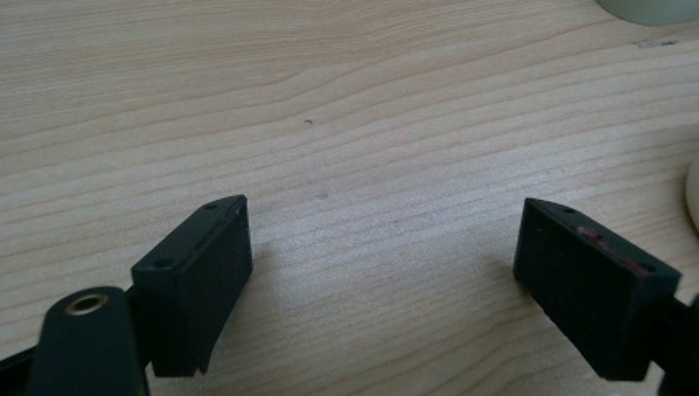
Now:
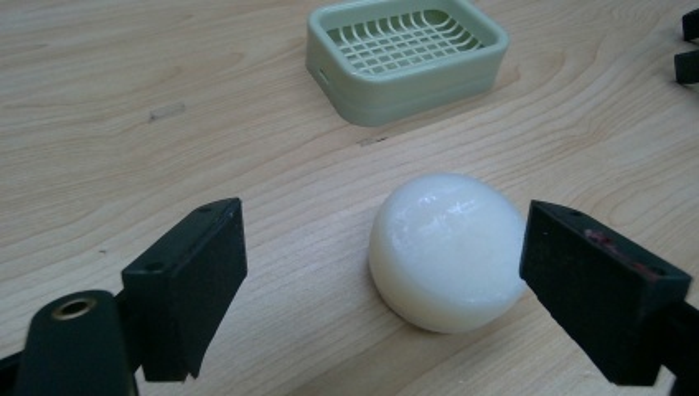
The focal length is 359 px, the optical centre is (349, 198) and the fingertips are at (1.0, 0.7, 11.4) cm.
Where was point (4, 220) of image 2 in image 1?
[200, 69]
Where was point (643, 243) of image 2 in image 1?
out of view
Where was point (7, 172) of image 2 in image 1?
[202, 20]
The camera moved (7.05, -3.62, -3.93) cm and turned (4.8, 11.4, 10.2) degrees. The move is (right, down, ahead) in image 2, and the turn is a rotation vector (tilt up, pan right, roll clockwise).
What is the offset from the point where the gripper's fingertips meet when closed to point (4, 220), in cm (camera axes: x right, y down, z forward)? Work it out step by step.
In image 1: (200, 69)
Lens distortion: small
Without the rotation = (200, 69) rotated by (-4.8, -11.4, -10.2) degrees = (92, 126)
Shift in y = 126 - 220 = -94 px
Pixels from centre = 126 - 198 = -72 px
Depth = (focal length * move down - pixels from centre * move ahead) / shift = (359 * (-3.62) - (-72) * (-3.93)) / (-94) = (-1299.58 - 282.96) / (-94) = -1582.54 / (-94) = 16.8 cm
Right of the camera: about -16.3 cm
Down from the camera: about 1.0 cm
From the fingertips = (right, down, depth) - fingertips = (-16.3, 1.0, 16.8) - (1.0, 0.7, 11.4) = (-17.3, 0.3, 5.4) cm
Between the fingers? no
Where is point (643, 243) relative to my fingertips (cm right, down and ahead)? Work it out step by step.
In image 1: out of view, so can't triangulate
Estimated depth: about 19.0 cm
Right of the camera = (x - centre x) * depth / focal length = (643 - 349) * 19.0 / 359 = 15.6 cm
Down from the camera = (y - centre y) * depth / focal length = (243 - 198) * 19.0 / 359 = 2.4 cm
From the fingertips = (right, down, depth) - fingertips = (15.6, 2.4, 19.0) - (1.0, 0.7, 11.4) = (14.6, 1.7, 7.6) cm
Between the fingers? no
